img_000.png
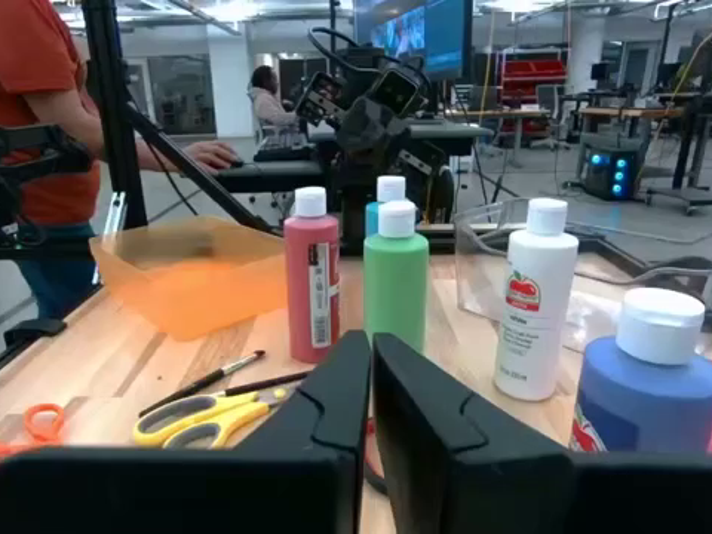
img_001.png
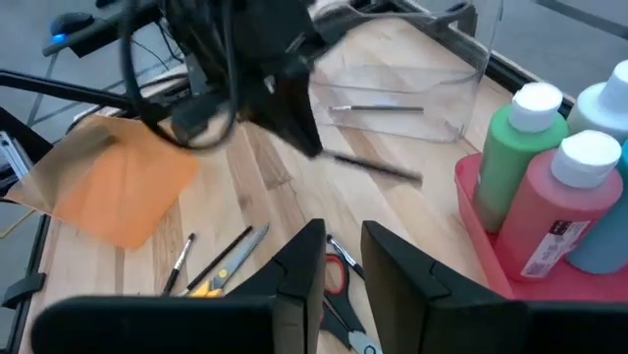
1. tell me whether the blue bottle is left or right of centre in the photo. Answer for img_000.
right
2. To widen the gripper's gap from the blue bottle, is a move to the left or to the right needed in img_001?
left
